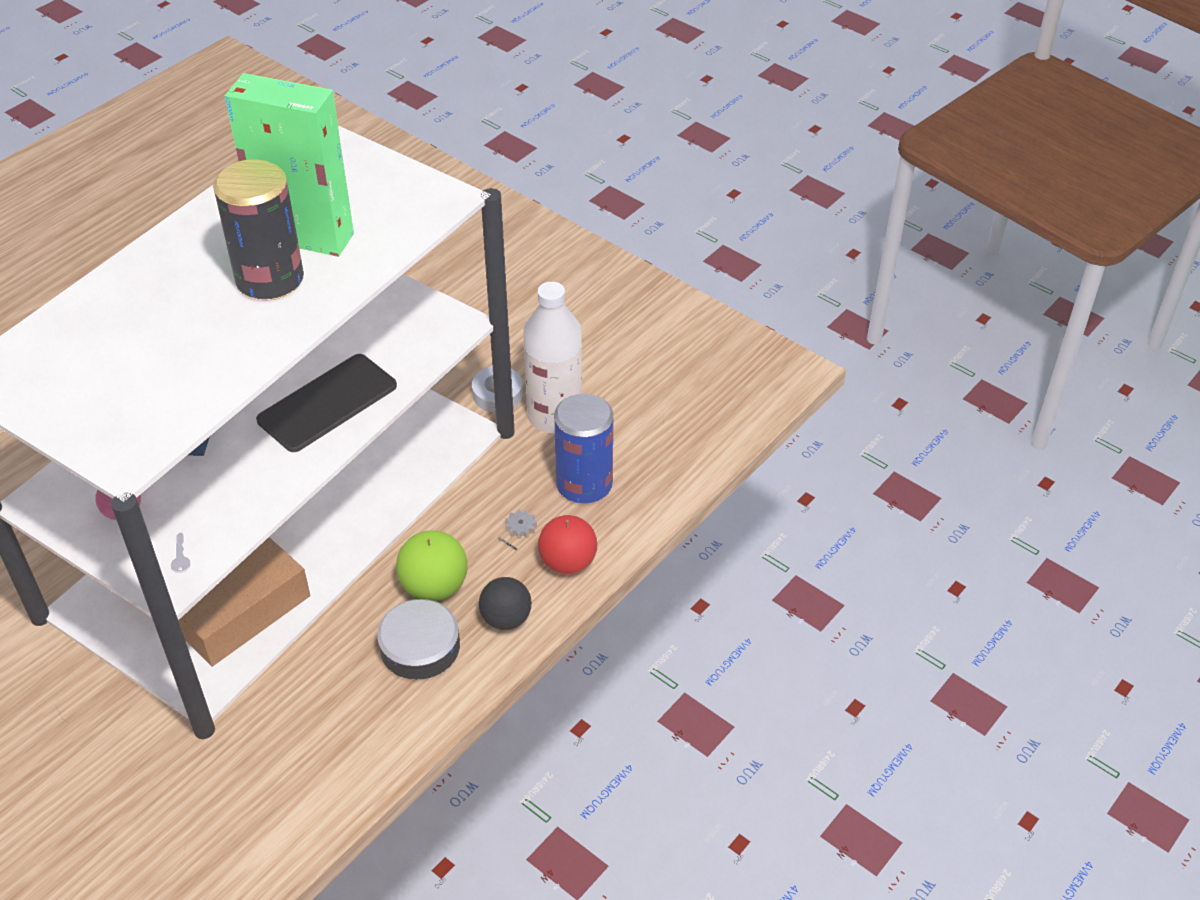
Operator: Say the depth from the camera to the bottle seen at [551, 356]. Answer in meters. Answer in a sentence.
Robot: I'd say 1.7 metres.
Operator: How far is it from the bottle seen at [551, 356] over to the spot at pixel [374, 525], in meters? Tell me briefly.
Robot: 0.3 metres
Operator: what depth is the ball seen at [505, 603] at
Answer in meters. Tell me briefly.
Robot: Roughly 1.6 metres.
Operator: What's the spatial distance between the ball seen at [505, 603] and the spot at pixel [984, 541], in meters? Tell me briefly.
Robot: About 1.2 metres apart.
